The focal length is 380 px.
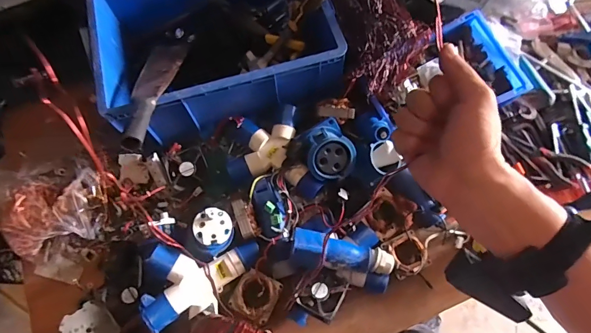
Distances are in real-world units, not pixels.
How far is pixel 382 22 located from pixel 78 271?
0.791 metres

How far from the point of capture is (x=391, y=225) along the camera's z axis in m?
0.763

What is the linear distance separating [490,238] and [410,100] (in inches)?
5.32

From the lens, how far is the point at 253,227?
0.725m

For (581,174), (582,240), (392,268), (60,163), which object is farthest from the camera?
(60,163)

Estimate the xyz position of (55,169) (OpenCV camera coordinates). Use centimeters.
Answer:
(-54.4, 0.8, 85.3)

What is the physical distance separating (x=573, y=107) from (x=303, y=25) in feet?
2.088

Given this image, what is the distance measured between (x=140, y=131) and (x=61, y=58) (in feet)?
3.470

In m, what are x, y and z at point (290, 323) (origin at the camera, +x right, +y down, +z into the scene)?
(-0.009, 0.297, 0.712)

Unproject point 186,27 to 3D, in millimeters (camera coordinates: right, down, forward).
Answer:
(-262, -334, 909)

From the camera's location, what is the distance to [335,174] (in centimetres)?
74.1

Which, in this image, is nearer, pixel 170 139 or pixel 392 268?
pixel 392 268

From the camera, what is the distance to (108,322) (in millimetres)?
679

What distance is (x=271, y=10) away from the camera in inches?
36.69

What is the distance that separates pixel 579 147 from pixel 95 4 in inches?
42.55

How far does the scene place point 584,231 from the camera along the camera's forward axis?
0.283 m

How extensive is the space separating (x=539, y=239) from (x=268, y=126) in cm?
59.7

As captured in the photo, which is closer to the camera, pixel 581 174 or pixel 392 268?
pixel 392 268

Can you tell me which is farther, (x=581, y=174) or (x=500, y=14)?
(x=500, y=14)

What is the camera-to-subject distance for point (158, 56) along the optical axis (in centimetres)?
83.3

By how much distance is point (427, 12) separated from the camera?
0.923m

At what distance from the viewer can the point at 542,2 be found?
921 millimetres

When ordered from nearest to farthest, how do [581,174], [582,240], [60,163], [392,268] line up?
1. [582,240]
2. [392,268]
3. [581,174]
4. [60,163]
